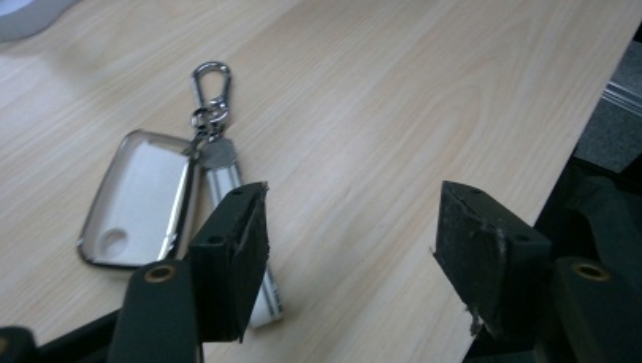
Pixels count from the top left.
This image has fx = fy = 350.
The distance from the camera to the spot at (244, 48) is 21.4 centimetres.
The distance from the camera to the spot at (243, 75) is 20.4 centimetres.
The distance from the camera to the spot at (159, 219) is 14.9 centimetres.
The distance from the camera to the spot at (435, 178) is 17.8 centimetres.
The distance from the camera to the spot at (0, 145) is 17.7 centimetres.
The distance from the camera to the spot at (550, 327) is 6.5 centimetres.
